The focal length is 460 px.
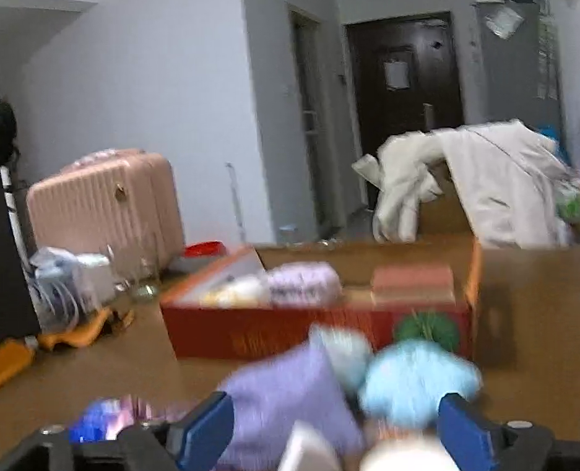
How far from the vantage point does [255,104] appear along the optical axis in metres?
3.027

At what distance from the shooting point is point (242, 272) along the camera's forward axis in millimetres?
647

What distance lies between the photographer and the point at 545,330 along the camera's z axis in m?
0.426

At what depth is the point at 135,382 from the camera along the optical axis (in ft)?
1.545

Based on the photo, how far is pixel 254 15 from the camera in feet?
9.922

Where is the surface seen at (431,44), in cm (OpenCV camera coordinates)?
(142.5, -205.6, 442.5)

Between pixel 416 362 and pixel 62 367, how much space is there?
17.79 inches

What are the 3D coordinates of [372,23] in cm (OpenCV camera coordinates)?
(83.2, -233.7, 459.6)

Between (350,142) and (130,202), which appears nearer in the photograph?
(130,202)

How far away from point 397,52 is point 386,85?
15.24 inches

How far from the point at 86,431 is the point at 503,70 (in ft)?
10.329

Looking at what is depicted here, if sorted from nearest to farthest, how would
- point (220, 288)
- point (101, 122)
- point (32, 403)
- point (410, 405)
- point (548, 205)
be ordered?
point (410, 405) → point (32, 403) → point (220, 288) → point (548, 205) → point (101, 122)

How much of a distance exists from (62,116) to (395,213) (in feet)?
11.475

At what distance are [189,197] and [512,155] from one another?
261.7 cm

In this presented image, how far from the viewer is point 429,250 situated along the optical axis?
1.919ft

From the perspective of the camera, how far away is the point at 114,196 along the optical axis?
0.816 meters

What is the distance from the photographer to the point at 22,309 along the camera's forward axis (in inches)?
24.26

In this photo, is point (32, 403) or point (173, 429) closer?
point (173, 429)

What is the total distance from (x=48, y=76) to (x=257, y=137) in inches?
88.40

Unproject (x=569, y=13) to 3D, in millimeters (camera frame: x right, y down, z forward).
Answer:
(1458, -1272, 1960)

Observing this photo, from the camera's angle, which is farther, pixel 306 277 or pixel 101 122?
pixel 101 122

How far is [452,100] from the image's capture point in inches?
176.64

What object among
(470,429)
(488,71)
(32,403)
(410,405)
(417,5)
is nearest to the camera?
(470,429)
